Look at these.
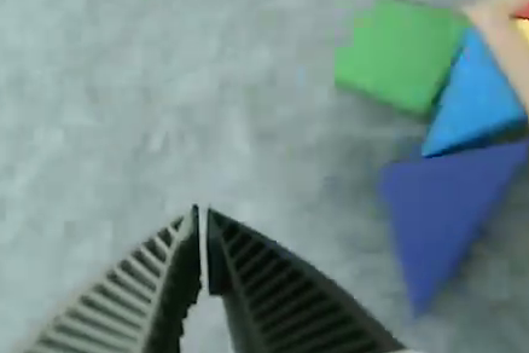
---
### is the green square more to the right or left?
right

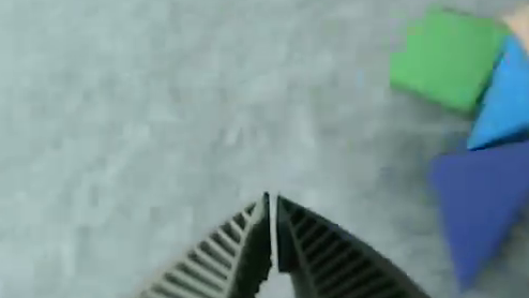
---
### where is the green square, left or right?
right

